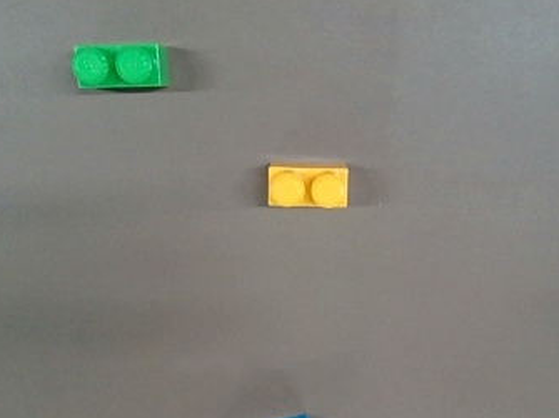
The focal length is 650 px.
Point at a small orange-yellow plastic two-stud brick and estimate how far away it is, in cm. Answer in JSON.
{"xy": [294, 185], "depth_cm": 49.3}
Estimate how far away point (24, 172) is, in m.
0.538
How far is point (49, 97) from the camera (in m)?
0.522
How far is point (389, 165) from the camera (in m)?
0.541
